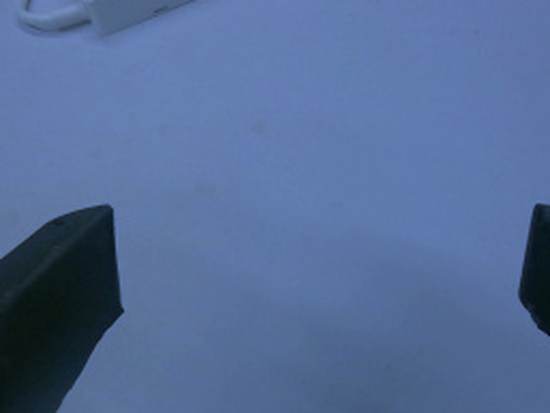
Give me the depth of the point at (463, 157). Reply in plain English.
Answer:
Roughly 0.209 m from the viewpoint.
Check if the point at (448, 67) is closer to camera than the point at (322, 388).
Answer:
No
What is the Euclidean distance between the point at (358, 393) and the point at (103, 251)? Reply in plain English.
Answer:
I get 0.107 m.
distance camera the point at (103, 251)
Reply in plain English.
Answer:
Close to 0.089 m.
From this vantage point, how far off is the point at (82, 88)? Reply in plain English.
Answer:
Roughly 0.257 m from the viewpoint.
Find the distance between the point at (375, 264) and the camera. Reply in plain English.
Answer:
The point at (375, 264) sits about 0.184 m away.
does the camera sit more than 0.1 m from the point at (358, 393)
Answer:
Yes
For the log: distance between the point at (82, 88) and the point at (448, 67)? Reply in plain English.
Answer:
Best guess: 0.199 m.
